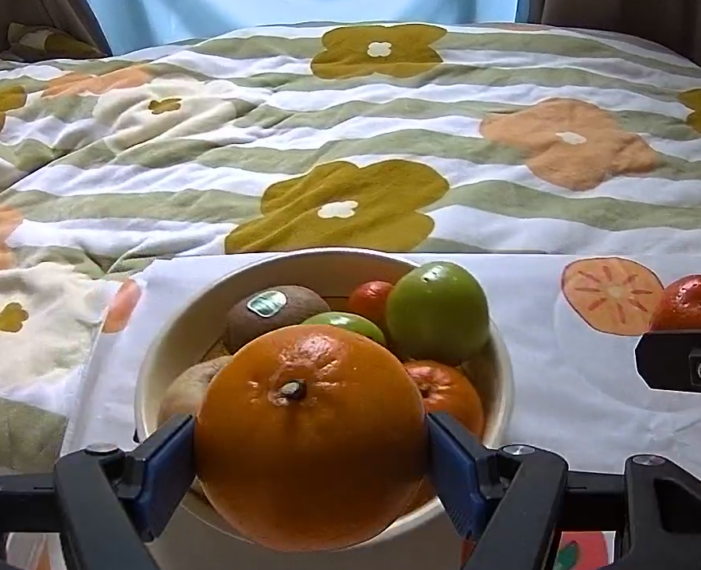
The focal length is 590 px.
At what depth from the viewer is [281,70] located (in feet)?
3.636

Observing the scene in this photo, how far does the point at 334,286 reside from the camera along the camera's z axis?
0.369 metres

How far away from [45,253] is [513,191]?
641mm

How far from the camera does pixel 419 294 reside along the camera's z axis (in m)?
0.298

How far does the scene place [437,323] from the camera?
0.965 ft

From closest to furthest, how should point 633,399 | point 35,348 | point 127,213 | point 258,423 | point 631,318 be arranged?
point 258,423
point 633,399
point 631,318
point 35,348
point 127,213

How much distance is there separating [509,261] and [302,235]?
358mm

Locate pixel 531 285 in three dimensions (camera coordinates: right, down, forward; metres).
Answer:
(0.122, 0.000, 0.388)

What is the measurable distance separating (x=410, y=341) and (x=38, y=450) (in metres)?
0.422

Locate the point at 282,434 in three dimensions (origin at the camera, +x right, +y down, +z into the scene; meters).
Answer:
(-0.014, 0.031, 0.120)

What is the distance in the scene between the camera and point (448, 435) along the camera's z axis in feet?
0.406

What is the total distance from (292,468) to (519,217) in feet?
2.156

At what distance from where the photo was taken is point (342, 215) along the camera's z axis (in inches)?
29.18

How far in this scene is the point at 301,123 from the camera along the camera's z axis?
0.959 meters

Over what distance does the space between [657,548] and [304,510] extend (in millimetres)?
74

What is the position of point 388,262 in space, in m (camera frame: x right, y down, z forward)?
(0.023, -0.014, 0.361)

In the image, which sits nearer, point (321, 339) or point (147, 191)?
point (321, 339)

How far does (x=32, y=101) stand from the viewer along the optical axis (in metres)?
1.018

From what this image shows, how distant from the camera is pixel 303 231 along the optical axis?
28.67 inches

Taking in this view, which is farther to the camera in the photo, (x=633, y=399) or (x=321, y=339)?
(x=633, y=399)

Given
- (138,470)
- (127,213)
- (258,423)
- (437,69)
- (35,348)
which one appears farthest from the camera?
(437,69)

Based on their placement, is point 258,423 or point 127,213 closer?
point 258,423
